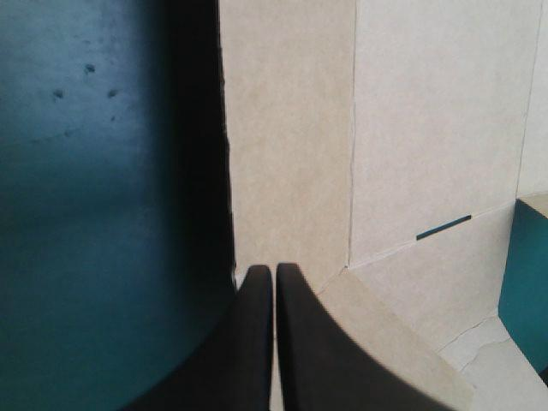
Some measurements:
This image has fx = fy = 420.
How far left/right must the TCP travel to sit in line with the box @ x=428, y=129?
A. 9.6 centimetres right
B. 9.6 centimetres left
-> A.
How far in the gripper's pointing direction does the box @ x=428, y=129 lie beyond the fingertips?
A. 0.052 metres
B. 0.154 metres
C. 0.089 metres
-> B.
